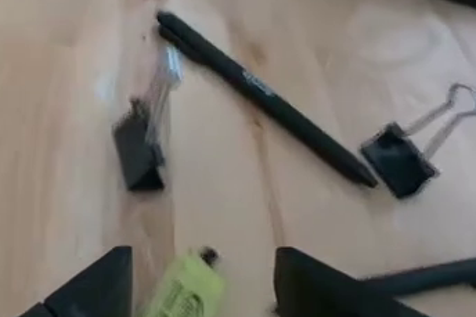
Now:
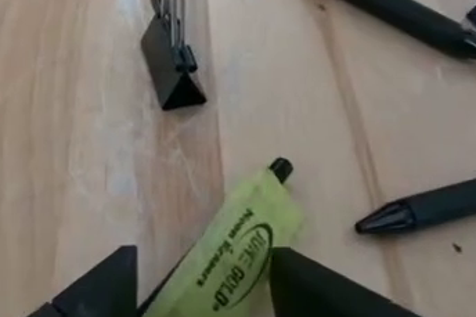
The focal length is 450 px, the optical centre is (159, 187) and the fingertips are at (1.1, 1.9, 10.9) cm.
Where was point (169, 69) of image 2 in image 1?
[139, 160]
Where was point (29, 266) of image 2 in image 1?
[5, 314]
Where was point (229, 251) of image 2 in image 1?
out of view
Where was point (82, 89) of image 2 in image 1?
[60, 160]
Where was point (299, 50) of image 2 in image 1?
[239, 156]
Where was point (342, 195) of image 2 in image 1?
[262, 279]
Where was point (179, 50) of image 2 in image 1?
[150, 147]
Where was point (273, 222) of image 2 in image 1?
[202, 295]
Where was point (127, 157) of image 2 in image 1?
[96, 227]
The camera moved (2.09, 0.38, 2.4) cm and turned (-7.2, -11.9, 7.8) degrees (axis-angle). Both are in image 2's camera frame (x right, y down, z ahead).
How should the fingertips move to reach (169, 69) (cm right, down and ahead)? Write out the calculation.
Same point in image 1: (139, 160)
Lens distortion: small
Corrected for the turn = (139, 160) rotated by (7.2, 11.9, -7.8) degrees = (226, 98)
Shift in x = 226 − 169 = 57 px
Pixels from centre = 226 − 159 = 67 px
Depth = (focal length × move right − pixels from centre × move ahead) / shift = (450 × 2.09 − 67 × 2.4) / 57 = (940.5 − 160.8) / 57 = 779.7 / 57 = 13.7 cm
Right of the camera = (x − centre x) × depth / focal length = (169 − 159) × 13.7 / 450 = 0.3 cm
Down from the camera = (y − centre y) × depth / focal length = (69 − 187) × 13.7 / 450 = -3.6 cm
From the fingertips = (right, down, depth) − fingertips = (0.3, -3.6, 13.7) − (1.1, 1.9, 10.9) = (-0.8, -5.5, 2.8) cm
Would closing now pinch that exact spot? no
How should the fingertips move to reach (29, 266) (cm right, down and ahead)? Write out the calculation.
Same point in image 1: (5, 314)
Lens distortion: small
Corrected for the turn = (5, 314) rotated by (7.2, 11.9, -7.8) degrees = (120, 263)
Shift in x = 120 − 29 = 91 px
Pixels from centre = 120 − 159 = -39 px
Depth = (focal length × move right − pixels from centre × move ahead) / shift = (450 × 2.09 − (-39) × 2.4) / 91 = (940.5 − (-93.6)) / 91 = 1034.1 / 91 = 11.4 cm
Right of the camera = (x − centre x) × depth / focal length = (29 − 159) × 11.4 / 450 = -3.3 cm
Down from the camera = (y − centre y) × depth / focal length = (266 − 187) × 11.4 / 450 = 2.0 cm
From the fingertips = (right, down, depth) − fingertips = (-3.3, 2.0, 11.4) − (1.1, 1.9, 10.9) = (-4.4, 0.1, 0.5) cm
Would closing now pinch that exact spot? maybe
